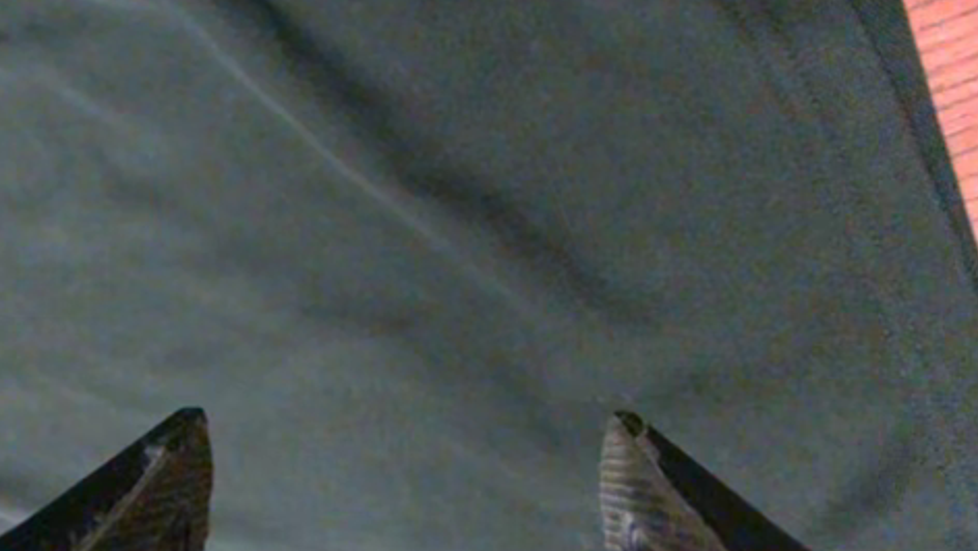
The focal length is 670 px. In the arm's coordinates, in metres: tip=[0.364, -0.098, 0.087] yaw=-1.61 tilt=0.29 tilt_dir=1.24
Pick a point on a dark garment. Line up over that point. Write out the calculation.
Dark garment: at (403, 152)
Going straight down, the gripper lands at: (509, 228)
Gap right in the image ≈ -0.031 m
Gap up in the image ≈ 0.020 m
Image right, in the arm's axes = (cos(yaw), sin(yaw)) = (cos(-1.61), sin(-1.61)) = (-0.039, -0.999)
Image up, in the arm's axes = (-sin(yaw), cos(yaw)) = (0.999, -0.039)
Move = gap right × image right + gap up × image up = -0.031 × (-0.039, -0.999) + 0.020 × (0.999, -0.039) = (0.021, 0.030) m
Goal = tip + move = (0.364, -0.098) + (0.021, 0.030) = (0.385, -0.068) m
Length of the move = √(0.021² + 0.030²) = 0.037 m
Lined up before the move (within 0.02 m)? 0.037 ≥ 0.02, so no
